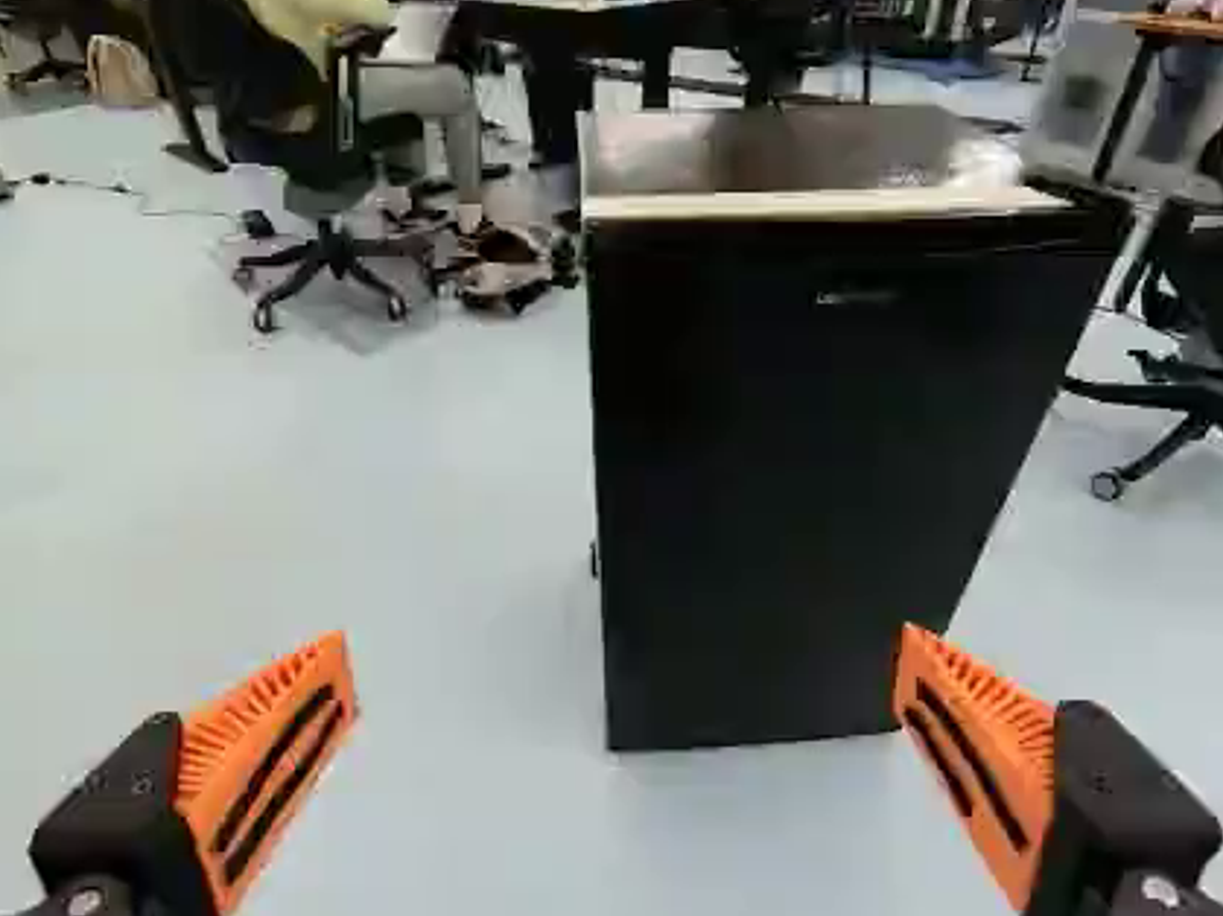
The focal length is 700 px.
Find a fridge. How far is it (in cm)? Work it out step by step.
Position in the image: (833, 471)
Edges: (593, 430), (1042, 419)
Span in the image = sqrt((1042 - 593)^2 + (430 - 419)^2) = 449 px
Actual span ≈ 45.4 cm
Depth = focal length * actual span / span in the image = 700 * 45.4 / 449 = 70.8 cm
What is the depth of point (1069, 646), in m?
1.197
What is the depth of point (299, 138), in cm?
178.5
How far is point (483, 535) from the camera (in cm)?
143.3
